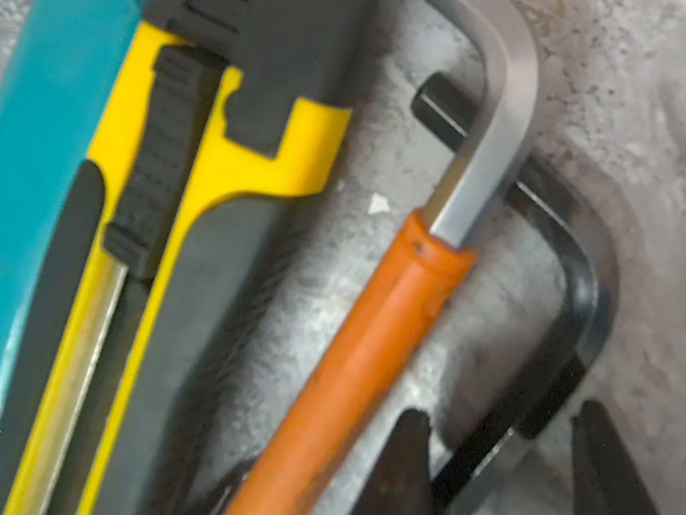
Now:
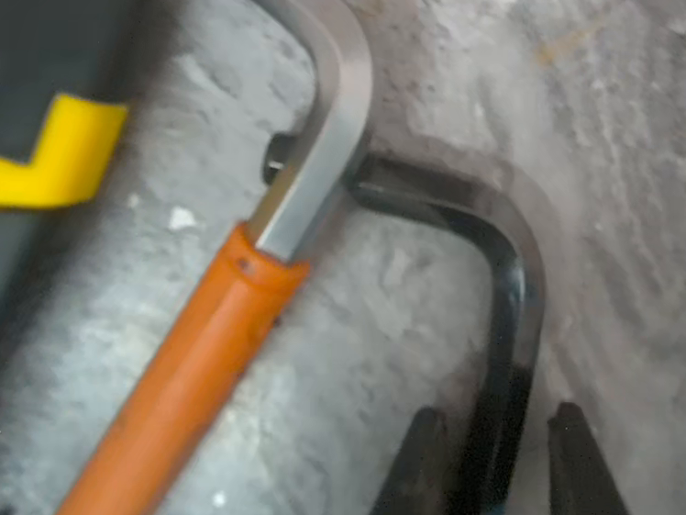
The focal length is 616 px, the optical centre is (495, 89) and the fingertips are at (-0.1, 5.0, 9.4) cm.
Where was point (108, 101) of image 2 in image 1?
[337, 105]
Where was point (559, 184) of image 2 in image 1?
out of view
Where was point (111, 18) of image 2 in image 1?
[341, 31]
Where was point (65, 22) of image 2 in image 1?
[305, 35]
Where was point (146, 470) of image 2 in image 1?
[336, 423]
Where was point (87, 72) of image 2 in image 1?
[320, 79]
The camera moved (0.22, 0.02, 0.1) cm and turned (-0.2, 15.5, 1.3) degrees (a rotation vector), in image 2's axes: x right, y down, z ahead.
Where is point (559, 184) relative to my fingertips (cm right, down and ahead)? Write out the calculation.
In image 1: out of view, so can't triangulate
Depth ≈ 9.9 cm
Right of the camera = (x - centre x) * depth / focal length = (559 - 495) * 9.9 / 616 = 1.0 cm
Down from the camera = (y - centre y) * depth / focal length = (184 - 89) * 9.9 / 616 = 1.5 cm
Offset = (right, down, depth) - fingertips = (1.0, 1.5, 9.9) - (-0.1, 5.0, 9.4) = (1.1, -3.5, 0.5) cm
Between the fingers? no
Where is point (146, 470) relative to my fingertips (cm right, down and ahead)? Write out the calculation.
In image 1: (336, 423)
Lens distortion: small
Without the rotation = (336, 423) rotated by (0.2, -15.5, -1.3) degrees = (149, 465)
Shift in y = 465 - 470 = -5 px, too small to triangulate
Depth ≈ 8.7 cm
Right of the camera ≈ -4.9 cm
Down from the camera ≈ 5.1 cm
Offset = (right, down, depth) - fingertips = (-4.9, 5.1, 8.7) - (-0.1, 5.0, 9.4) = (-4.8, 0.1, -0.7) cm
Between the fingers? maybe
